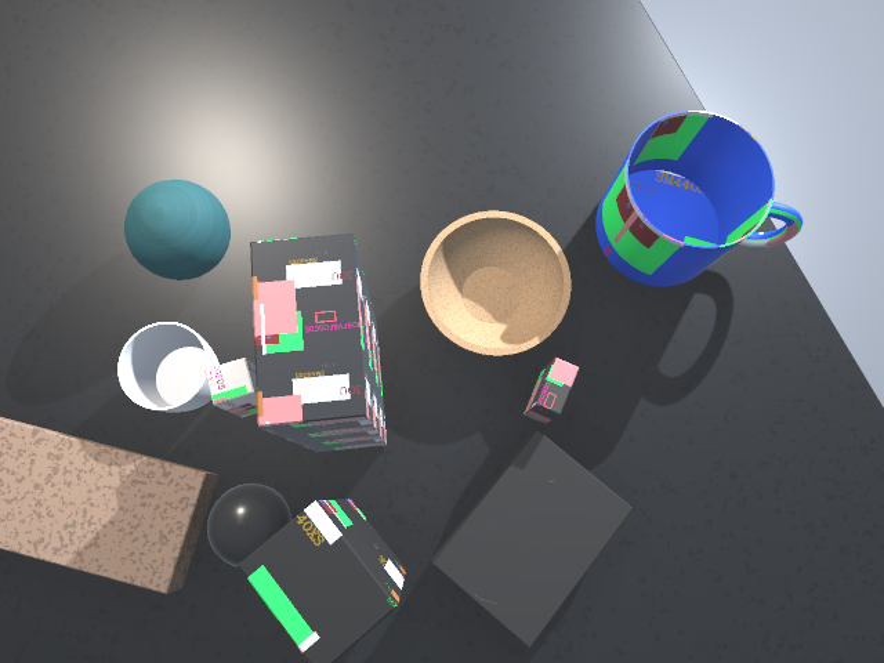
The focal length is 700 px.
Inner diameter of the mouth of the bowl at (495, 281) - 9.1cm
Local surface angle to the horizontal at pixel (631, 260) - 89°
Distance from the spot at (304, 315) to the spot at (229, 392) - 12.4cm
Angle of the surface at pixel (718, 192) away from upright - 1°
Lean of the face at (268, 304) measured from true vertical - 90°
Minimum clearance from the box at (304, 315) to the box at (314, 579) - 3.3cm
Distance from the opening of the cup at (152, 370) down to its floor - 4.6cm
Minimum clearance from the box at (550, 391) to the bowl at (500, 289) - 1.4cm
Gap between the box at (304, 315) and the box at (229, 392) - 2.5cm
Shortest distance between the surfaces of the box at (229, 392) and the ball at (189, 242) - 7.4cm
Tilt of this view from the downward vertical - 13°
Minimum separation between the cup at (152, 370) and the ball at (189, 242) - 3.4cm
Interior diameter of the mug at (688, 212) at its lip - 9.0cm
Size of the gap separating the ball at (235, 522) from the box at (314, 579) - 0.4cm
